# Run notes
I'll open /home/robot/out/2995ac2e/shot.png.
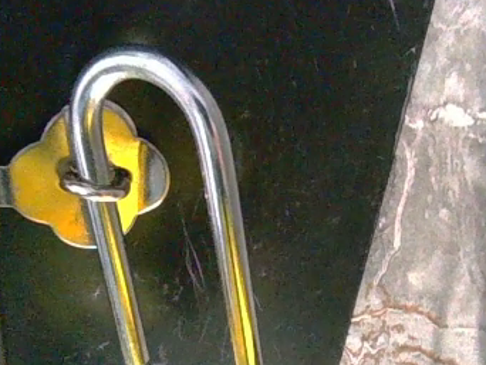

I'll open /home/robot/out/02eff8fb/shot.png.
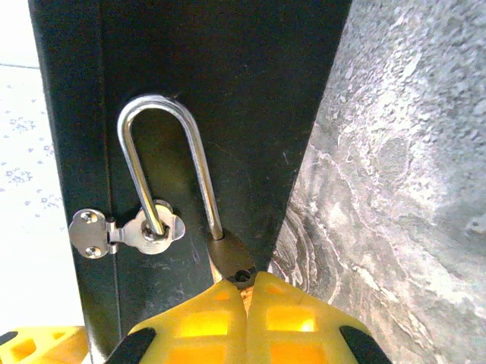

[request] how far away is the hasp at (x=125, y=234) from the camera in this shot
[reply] 4.1 inches.
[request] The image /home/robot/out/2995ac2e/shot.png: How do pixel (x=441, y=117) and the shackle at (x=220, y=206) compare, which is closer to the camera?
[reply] The shackle at (x=220, y=206).
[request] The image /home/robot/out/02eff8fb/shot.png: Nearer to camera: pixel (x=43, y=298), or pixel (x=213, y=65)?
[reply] Pixel (x=213, y=65).
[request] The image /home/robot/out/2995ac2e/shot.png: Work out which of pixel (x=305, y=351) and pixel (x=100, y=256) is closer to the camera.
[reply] Pixel (x=100, y=256).
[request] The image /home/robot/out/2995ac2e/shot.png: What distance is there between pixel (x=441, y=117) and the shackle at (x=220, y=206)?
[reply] 1.8 inches.
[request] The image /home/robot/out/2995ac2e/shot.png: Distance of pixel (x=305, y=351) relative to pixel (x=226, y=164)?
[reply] 2.6 inches.
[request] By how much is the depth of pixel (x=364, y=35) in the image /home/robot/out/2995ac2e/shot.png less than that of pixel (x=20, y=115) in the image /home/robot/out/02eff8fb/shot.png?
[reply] 17.6 inches.
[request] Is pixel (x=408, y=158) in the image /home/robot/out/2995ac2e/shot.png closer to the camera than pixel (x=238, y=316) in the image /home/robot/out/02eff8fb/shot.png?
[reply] No.
